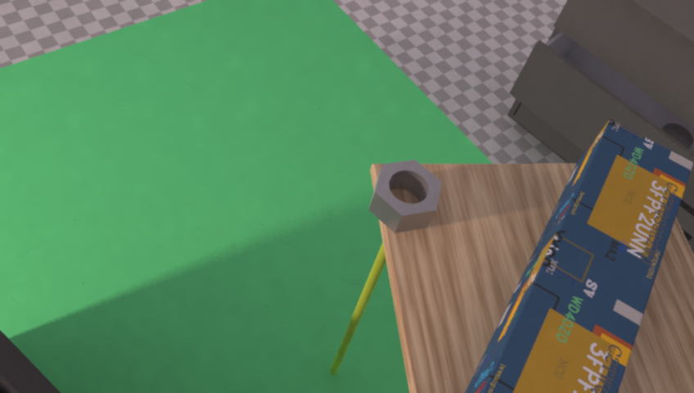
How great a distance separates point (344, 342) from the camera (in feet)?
1.695

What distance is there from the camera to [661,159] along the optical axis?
0.338 m

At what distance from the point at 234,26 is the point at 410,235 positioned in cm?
54.8

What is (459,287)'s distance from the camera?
1.059ft

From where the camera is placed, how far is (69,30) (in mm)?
1588

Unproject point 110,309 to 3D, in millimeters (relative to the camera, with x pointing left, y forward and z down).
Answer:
(209, 577, 100)

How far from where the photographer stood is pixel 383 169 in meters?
0.335

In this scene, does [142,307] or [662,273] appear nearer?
[662,273]

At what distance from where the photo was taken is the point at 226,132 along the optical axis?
709 millimetres

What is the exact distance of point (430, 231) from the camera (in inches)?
13.35

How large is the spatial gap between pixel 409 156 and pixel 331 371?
268mm

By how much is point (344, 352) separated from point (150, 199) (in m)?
0.256

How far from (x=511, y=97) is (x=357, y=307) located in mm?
1359

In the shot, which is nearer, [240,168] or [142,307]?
[142,307]

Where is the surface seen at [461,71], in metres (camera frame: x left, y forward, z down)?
(-0.304, 1.735, -0.332)

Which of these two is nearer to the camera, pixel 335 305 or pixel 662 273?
pixel 662 273

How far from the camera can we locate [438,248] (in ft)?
1.095
